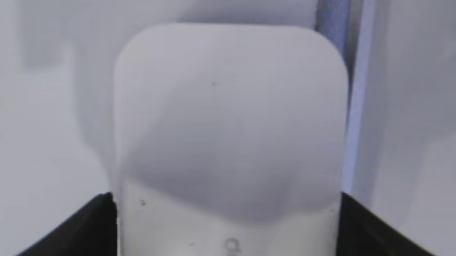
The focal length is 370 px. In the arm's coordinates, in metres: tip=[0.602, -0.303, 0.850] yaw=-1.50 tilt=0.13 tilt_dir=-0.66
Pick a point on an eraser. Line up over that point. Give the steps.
Eraser: at (228, 143)
Going straight down, the gripper lands at: (218, 215)
Offset right in the image ≈ 0.001 m
Offset up in the image ≈ 0.028 m
Image right, in the arm's axes = (cos(yaw), sin(yaw)) = (cos(-1.50), sin(-1.50)) = (0.071, -0.997)
Image up, in the arm's axes = (-sin(yaw), cos(yaw)) = (0.997, 0.071)
Move = offset right × image right + offset up × image up = 0.001 × (0.071, -0.997) + 0.028 × (0.997, 0.071) = (0.028, 0.001) m
Goal = tip + move = (0.602, -0.303) + (0.028, 0.001) = (0.630, -0.302) m
Distance to move = √(0.028² + 0.001²) = 0.028 m
Already lined up (within 0.02 m)? 0.028 ≥ 0.02, so no
